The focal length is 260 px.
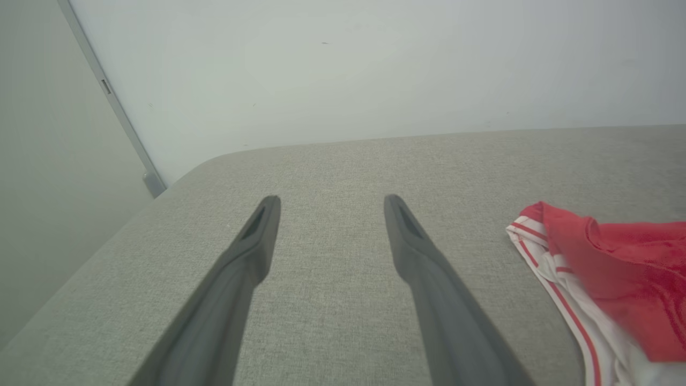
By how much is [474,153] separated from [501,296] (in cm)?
24.0

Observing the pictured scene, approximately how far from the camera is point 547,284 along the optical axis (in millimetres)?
199

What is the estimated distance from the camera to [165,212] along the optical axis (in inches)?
15.10

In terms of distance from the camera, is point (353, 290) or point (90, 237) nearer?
point (353, 290)

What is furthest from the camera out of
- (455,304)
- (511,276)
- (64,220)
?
(64,220)

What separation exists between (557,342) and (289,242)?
233mm

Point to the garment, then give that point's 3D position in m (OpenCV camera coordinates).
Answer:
(616, 268), at (0.168, 0.051, 0.151)

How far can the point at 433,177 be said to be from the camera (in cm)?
33.9

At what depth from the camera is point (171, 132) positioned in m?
0.783

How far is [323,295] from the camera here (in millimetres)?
221

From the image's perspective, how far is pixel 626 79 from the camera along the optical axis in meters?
0.544

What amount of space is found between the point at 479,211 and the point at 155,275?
348mm

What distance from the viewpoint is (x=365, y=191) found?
33.3 centimetres

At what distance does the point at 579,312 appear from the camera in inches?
6.99

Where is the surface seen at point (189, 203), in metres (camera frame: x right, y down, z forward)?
(-0.225, 0.028, 0.385)

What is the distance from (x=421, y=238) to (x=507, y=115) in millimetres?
683

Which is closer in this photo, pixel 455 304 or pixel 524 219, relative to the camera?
pixel 455 304

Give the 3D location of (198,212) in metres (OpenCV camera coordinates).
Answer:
(-0.199, 0.038, 0.360)
